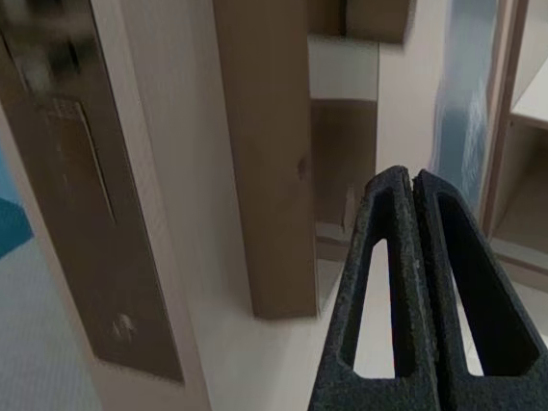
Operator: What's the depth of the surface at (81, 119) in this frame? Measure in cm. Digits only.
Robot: 13.3
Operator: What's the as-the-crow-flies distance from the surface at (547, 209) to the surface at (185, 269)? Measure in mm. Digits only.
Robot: 1421
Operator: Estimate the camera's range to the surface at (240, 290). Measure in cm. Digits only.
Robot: 18.7
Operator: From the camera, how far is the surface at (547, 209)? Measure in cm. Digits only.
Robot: 141.3
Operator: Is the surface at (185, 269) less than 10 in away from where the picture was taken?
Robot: Yep.
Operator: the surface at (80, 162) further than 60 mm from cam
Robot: Yep.
